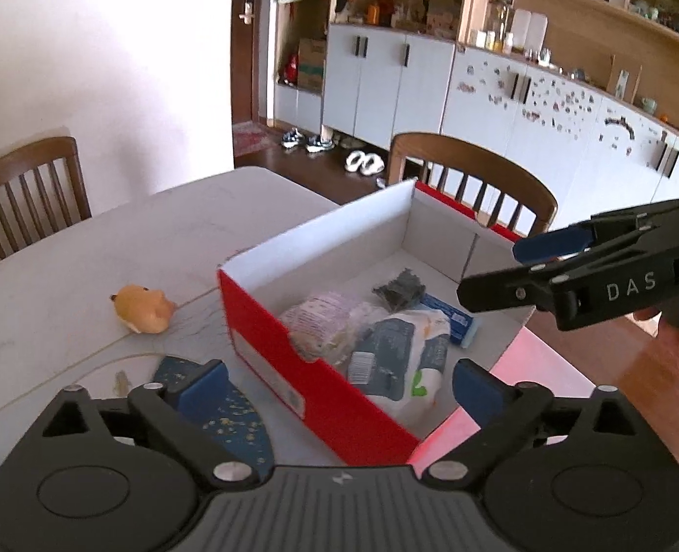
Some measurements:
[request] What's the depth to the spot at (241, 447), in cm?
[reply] 27.6 centimetres.
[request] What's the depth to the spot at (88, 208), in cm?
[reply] 96.6 centimetres.
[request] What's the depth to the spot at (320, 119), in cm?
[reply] 261.4 centimetres.
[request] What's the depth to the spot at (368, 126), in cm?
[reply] 231.9 centimetres.
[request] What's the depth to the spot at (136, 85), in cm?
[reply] 92.6 centimetres.
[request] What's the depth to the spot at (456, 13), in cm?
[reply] 167.6 centimetres.
